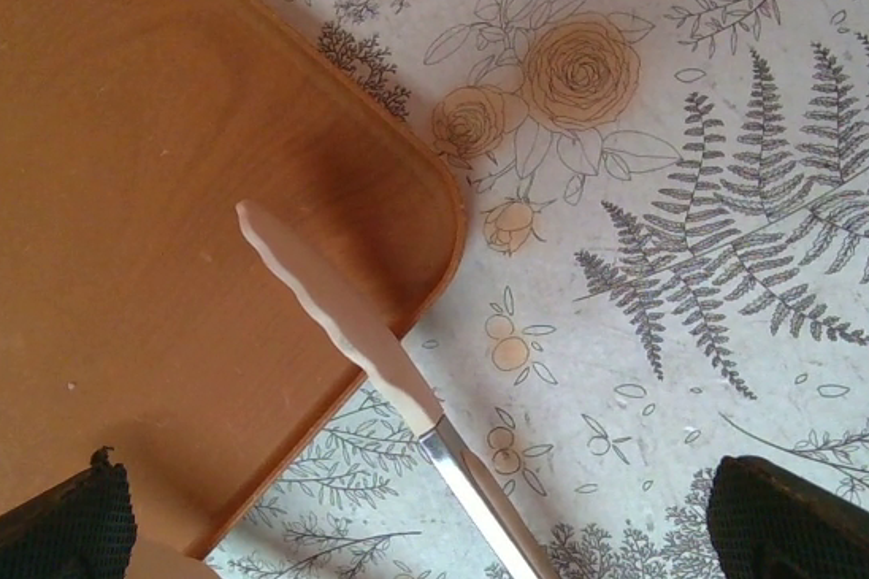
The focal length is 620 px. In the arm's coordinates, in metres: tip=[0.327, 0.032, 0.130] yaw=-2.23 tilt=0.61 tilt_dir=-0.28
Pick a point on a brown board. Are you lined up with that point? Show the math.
Brown board: at (99, 91)
Spot straight below the gripper: (508, 410)
Gap right in the picture ≈ -0.163 m
Gap up in the picture ≈ 0.129 m
Picture right, in the arm's axes = (cos(yaw), sin(yaw)) = (cos(-2.23), sin(-2.23)) = (-0.612, -0.790)
Picture up, in the arm's axes = (-sin(yaw), cos(yaw)) = (0.790, -0.612)
Move = gap right × picture right + gap up × picture up = -0.163 × (-0.612, -0.790) + 0.129 × (0.790, -0.612) = (0.202, 0.050) m
Goal = tip + move = (0.327, 0.032) + (0.202, 0.050) = (0.529, 0.082) m
Distance to move = √(0.202² + 0.050²) = 0.208 m
Lined up (within 0.02 m)? 0.208 ≥ 0.02, so no
